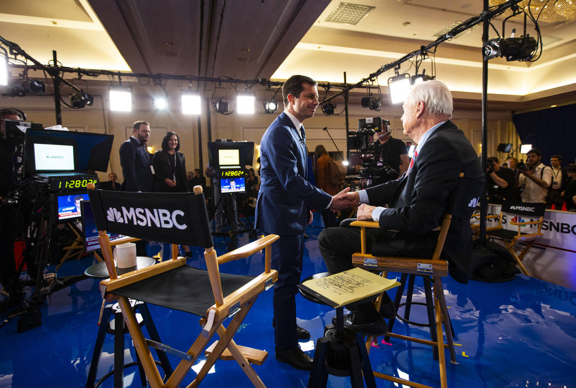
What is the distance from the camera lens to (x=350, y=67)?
350 inches

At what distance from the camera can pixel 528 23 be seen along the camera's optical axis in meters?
7.30

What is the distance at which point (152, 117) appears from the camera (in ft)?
28.6

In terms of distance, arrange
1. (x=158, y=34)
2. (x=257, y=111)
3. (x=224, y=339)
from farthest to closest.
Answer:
(x=257, y=111) → (x=158, y=34) → (x=224, y=339)

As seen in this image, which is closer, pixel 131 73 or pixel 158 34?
pixel 158 34

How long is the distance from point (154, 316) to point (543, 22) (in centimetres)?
1033

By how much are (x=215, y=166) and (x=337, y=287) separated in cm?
374

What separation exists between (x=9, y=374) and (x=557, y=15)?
7394mm

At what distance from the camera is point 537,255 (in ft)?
10.9

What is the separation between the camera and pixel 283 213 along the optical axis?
1657 millimetres

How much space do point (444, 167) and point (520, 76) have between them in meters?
13.3

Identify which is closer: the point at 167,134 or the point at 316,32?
the point at 167,134

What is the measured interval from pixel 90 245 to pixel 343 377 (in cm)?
260

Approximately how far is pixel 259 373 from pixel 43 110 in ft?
31.5

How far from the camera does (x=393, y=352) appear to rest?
70.7 inches

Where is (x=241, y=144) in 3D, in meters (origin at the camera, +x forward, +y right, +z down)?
(4.56, -0.71, -0.76)

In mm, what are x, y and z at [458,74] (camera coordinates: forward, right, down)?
(10047, 5775, -4045)

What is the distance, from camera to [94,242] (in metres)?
2.91

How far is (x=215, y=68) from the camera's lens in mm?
6852

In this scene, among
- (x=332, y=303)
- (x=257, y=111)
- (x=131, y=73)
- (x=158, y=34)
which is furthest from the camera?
(x=257, y=111)

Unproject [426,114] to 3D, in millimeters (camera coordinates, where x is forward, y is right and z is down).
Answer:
(1494, 698, -400)

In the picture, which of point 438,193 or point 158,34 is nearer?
point 438,193

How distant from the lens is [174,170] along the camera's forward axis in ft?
13.2
